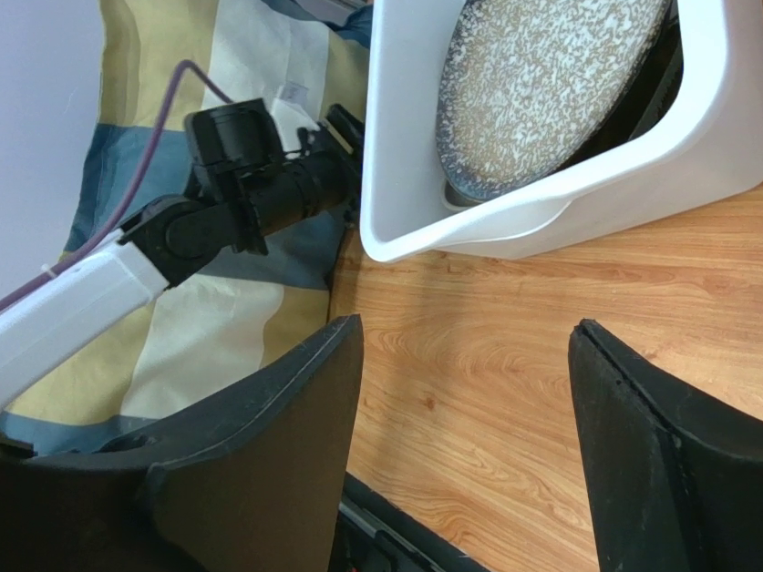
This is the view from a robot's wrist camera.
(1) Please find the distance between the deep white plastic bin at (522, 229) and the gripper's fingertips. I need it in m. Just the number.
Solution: 0.236
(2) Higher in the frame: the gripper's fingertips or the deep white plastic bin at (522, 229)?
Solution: the deep white plastic bin at (522, 229)
